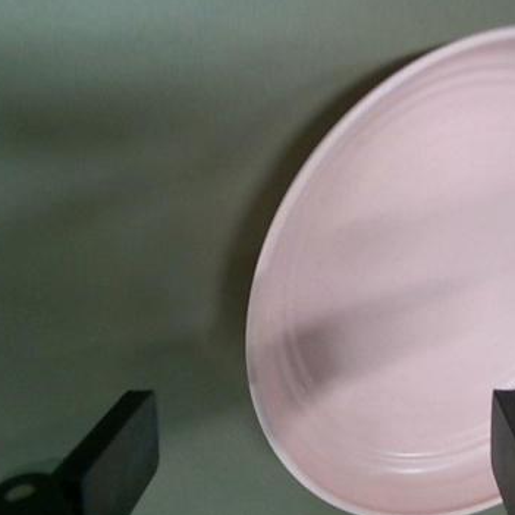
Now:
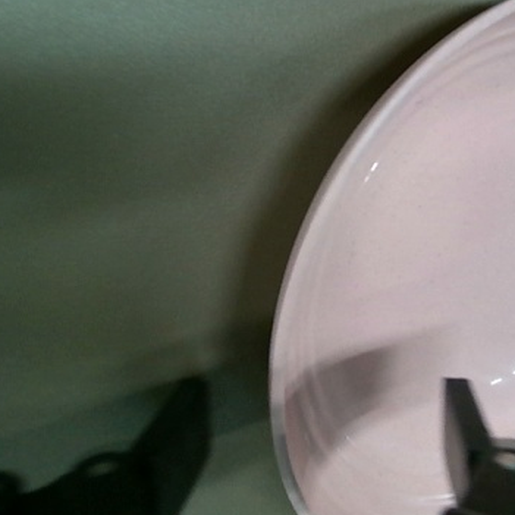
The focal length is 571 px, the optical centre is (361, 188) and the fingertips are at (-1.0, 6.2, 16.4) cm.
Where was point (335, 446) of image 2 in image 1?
[310, 398]
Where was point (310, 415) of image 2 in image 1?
[287, 370]
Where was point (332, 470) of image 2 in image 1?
[307, 418]
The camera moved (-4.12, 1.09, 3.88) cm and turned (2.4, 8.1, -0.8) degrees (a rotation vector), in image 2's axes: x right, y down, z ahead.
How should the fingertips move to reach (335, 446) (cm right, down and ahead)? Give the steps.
In image 1: (310, 398)
Lens distortion: small
With the camera's turn undone = (310, 398) rotated by (-2.4, -8.1, 0.8) degrees = (222, 430)
Shift in x = 222 - 335 = -113 px
Pixels from centre = 222 - 361 = -139 px
Depth = (focal length × move right - pixels from centre × move ahead) / shift = (571 × (-4.12) - (-139) × 3.88) / (-113) = (-2352.52 - (-539.32)) / (-113) = -1813.2 / (-113) = 16.0 cm
Right of the camera = (x - centre x) × depth / focal length = (335 - 361) × 16.0 / 571 = -0.7 cm
Down from the camera = (y - centre y) × depth / focal length = (446 - 188) × 16.0 / 571 = 7.2 cm
Offset = (right, down, depth) - fingertips = (-0.7, 7.2, 16.0) - (-1.0, 6.2, 16.4) = (0.3, 1.0, -0.4) cm
If I closed now, would that point be between the fingertips? maybe
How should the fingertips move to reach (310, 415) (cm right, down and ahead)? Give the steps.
In image 1: (287, 370)
Lens distortion: small
With the camera's turn undone = (287, 370) rotated by (-2.4, -8.1, 0.8) degrees = (198, 401)
Shift in x = 198 - 310 = -112 px
Pixels from centre = 198 - 361 = -163 px
Depth = (focal length × move right - pixels from centre × move ahead) / shift = (571 × (-4.12) - (-163) × 3.88) / (-112) = (-2352.52 - (-632.44)) / (-112) = -1720.08 / (-112) = 15.4 cm
Right of the camera = (x - centre x) × depth / focal length = (310 - 361) × 15.4 / 571 = -1.4 cm
Down from the camera = (y - centre y) × depth / focal length = (415 - 188) × 15.4 / 571 = 6.1 cm
Offset = (right, down, depth) - fingertips = (-1.4, 6.1, 15.4) - (-1.0, 6.2, 16.4) = (-0.4, -0.1, -1.0) cm
If I closed now, would that point be between the fingertips? yes
